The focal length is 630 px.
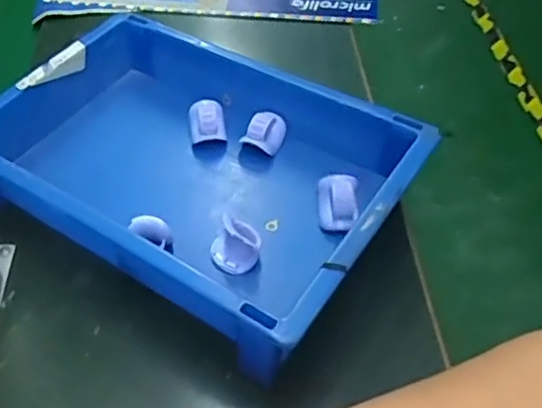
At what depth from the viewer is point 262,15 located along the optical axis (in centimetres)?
69.5

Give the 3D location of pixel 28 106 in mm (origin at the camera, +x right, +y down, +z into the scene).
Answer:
(-209, -84, 522)

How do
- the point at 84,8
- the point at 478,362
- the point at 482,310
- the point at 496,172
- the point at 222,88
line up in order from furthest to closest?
the point at 496,172 > the point at 482,310 > the point at 84,8 > the point at 222,88 > the point at 478,362

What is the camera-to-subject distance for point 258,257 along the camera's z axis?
1.446 ft

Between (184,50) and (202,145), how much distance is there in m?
0.090

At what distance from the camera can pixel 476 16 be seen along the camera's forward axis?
216.9 cm

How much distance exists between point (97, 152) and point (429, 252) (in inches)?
40.16

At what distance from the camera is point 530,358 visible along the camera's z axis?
35.4 centimetres

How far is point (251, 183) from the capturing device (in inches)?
19.72

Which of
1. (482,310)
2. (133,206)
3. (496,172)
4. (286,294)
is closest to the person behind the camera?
(286,294)

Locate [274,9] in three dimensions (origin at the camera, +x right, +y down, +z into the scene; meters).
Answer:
(0.003, -0.216, 0.701)

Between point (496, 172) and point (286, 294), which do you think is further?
point (496, 172)

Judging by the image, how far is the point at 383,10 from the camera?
84.52 inches

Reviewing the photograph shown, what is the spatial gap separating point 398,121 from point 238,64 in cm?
14.0

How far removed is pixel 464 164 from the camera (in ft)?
5.290

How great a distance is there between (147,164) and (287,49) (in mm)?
270

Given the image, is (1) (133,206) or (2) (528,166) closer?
(1) (133,206)

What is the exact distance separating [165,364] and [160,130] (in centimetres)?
21.1

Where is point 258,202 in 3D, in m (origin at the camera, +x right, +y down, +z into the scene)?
(-0.010, -0.002, 0.489)

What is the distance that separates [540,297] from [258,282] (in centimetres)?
105.3

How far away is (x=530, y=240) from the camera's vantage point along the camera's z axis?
1.472 m

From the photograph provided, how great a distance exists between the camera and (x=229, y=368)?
446 mm
